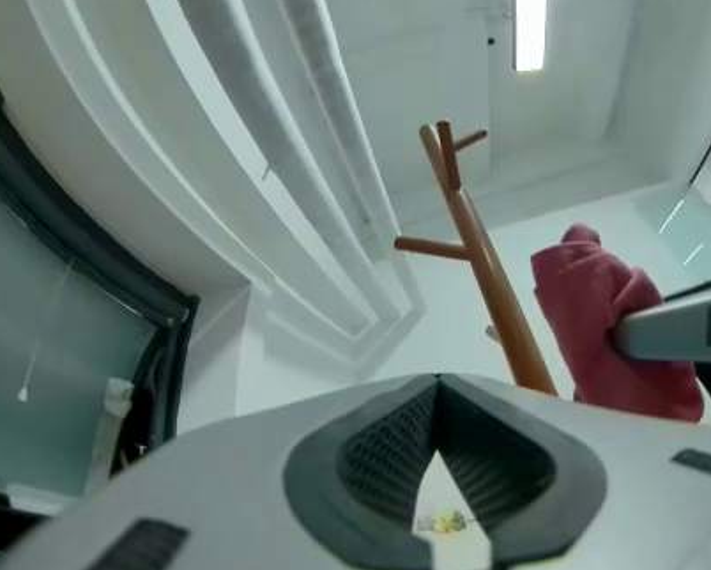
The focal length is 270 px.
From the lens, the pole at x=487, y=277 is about 24.1 centimetres away.
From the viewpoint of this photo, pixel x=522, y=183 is 192.6 centimetres away.
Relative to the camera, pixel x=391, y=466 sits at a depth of 8.3 centimetres.
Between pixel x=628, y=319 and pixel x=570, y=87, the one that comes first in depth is pixel x=628, y=319.
